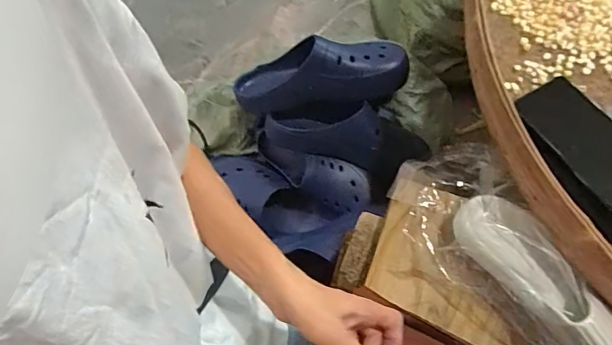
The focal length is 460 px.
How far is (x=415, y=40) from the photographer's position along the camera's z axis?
1.483 meters

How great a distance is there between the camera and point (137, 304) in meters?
0.305

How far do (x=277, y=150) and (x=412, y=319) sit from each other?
1.587ft

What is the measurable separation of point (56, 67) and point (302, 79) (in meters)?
0.611

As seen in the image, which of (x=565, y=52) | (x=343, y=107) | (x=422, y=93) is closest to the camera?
(x=565, y=52)

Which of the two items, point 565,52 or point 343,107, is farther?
point 343,107

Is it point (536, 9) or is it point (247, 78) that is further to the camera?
point (247, 78)

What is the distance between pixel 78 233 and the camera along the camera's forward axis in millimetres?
255

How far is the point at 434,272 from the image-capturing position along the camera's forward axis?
1.649ft

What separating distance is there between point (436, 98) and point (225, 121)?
19.71 inches

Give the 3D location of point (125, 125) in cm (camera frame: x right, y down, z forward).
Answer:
(-11.6, -3.0, 31.2)

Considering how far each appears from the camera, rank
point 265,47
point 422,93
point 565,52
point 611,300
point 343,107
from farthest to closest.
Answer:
1. point 265,47
2. point 422,93
3. point 343,107
4. point 565,52
5. point 611,300

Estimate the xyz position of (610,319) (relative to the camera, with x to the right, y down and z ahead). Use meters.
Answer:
(0.284, 0.137, 0.403)

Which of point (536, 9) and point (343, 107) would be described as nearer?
point (536, 9)

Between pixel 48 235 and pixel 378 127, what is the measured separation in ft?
2.179

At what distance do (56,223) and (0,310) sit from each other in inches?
1.87

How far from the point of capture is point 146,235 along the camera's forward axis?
31.3 centimetres

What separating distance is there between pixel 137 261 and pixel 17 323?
0.090 meters

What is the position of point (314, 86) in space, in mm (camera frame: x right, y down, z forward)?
(16, -151, 829)

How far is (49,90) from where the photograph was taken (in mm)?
237

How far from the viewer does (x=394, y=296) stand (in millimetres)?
502

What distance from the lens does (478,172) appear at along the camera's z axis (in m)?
0.585

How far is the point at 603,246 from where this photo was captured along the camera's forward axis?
1.281 ft
